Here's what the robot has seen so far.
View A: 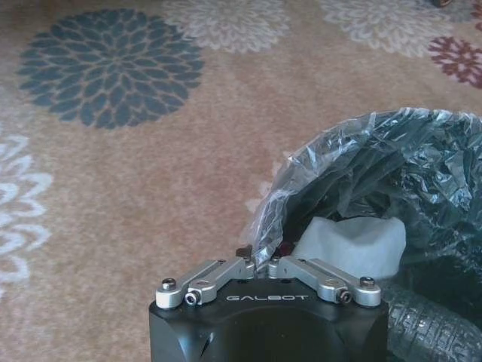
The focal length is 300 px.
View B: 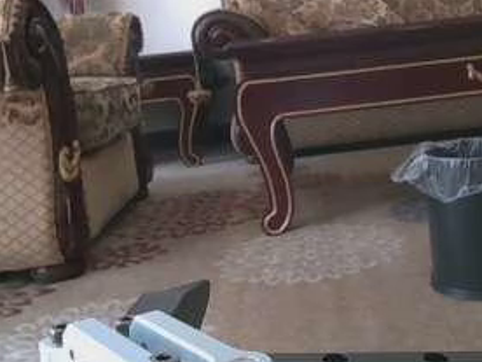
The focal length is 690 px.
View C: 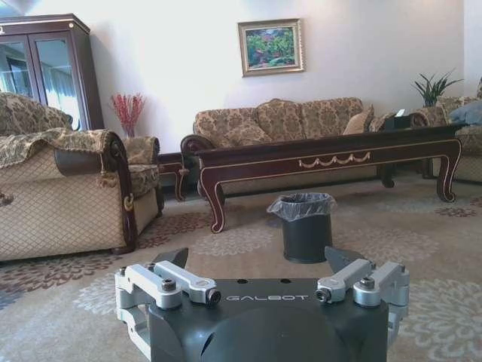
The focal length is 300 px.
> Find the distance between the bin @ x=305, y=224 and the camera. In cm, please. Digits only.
121.4
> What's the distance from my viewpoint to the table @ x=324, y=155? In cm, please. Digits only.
181.6
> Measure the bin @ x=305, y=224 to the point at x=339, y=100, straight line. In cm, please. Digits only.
282.0
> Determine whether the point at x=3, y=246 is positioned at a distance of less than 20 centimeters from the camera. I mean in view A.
no
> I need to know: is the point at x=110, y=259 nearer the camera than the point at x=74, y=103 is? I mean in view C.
yes
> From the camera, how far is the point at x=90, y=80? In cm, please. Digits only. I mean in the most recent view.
340.4
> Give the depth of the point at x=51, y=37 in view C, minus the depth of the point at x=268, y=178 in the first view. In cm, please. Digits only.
256.5
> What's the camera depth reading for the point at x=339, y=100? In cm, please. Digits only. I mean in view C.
359.5
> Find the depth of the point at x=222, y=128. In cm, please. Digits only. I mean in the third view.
344.4
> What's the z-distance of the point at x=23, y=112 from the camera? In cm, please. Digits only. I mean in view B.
143.2
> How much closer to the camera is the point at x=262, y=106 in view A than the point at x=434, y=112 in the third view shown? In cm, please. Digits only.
205.3
